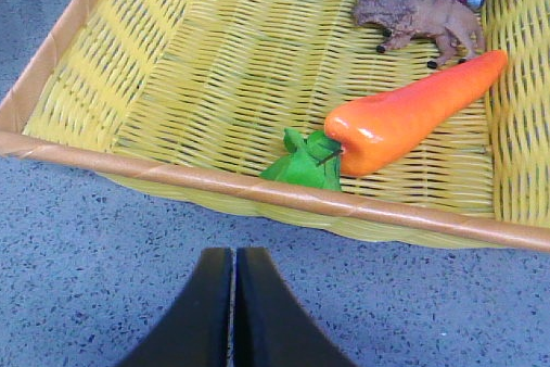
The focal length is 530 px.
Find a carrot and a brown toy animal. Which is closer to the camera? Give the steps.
Carrot: pixel (380, 126), depth ≈ 28.4 cm
Brown toy animal: pixel (411, 9), depth ≈ 35.6 cm
Depths: 28.4 < 35.6
Answer: carrot
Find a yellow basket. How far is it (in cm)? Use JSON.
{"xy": [169, 77], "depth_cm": 35.6}
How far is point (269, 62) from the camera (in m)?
0.367
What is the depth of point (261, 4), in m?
0.403
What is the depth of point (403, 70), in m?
0.356
